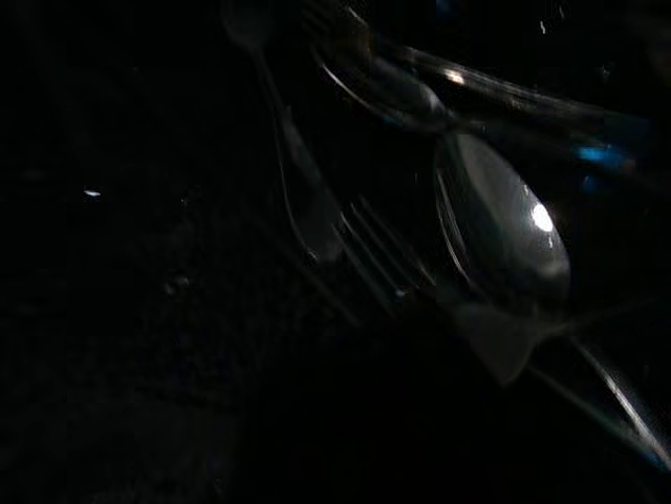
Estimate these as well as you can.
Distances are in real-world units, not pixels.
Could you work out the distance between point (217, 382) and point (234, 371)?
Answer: 5 mm
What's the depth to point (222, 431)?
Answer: 103 mm
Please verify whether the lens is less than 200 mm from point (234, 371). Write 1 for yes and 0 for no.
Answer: 1
